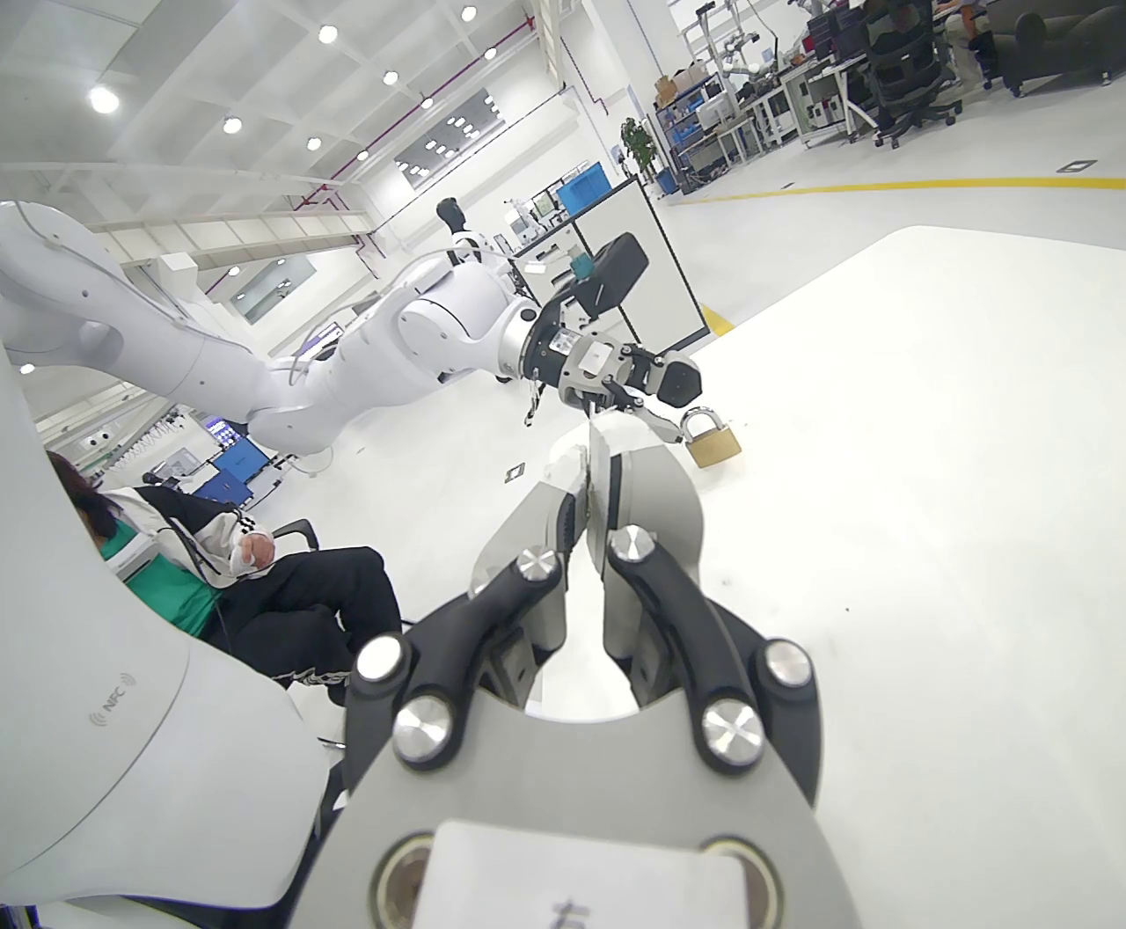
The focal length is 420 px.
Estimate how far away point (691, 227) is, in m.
4.104
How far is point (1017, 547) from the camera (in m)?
0.210
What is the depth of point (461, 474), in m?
2.624
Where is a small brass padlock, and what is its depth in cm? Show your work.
Location: (713, 446)
Opposite edges: (686, 445), (725, 426)
Size in pixels = sqrt((725 - 686)^2 + (445 - 426)^2) = 43 px
Actual size ≈ 4.0 cm
Distance = focal length * actual size / size in pixels = 420 * 4.0 / 43 = 39.1 cm
